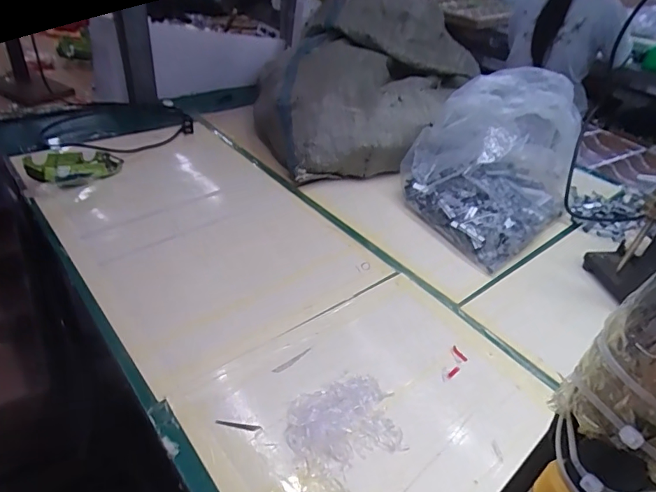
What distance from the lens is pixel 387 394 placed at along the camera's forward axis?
0.434m

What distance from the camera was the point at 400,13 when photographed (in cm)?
92.2

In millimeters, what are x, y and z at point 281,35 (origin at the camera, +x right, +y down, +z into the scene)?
(-113, -512, 1087)

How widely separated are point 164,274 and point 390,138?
42.8 centimetres

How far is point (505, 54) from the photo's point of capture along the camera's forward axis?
202.3cm

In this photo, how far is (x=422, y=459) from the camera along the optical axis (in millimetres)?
388

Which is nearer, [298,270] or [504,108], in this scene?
[298,270]

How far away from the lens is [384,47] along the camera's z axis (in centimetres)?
95.0

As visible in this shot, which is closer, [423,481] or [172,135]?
[423,481]

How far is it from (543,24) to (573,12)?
0.455 ft

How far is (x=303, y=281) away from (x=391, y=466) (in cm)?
23.0

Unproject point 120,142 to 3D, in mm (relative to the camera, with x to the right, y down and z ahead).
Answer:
(-348, -175, 753)

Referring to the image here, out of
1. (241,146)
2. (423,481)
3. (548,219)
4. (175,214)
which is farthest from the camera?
(241,146)

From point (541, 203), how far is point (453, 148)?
0.546 ft

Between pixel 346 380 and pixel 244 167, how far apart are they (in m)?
0.433

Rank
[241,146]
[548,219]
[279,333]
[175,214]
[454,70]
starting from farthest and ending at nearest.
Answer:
[454,70] > [241,146] > [548,219] > [175,214] > [279,333]

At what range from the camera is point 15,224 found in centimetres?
75.9

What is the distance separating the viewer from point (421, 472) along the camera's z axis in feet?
1.248

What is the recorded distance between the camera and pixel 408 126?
759mm

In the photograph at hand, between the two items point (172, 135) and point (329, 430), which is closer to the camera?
point (329, 430)

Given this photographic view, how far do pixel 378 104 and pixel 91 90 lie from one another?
1.903ft

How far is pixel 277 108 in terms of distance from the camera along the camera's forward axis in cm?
72.2

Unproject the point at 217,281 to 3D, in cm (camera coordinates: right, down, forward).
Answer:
(-12.6, 4.1, 51.4)
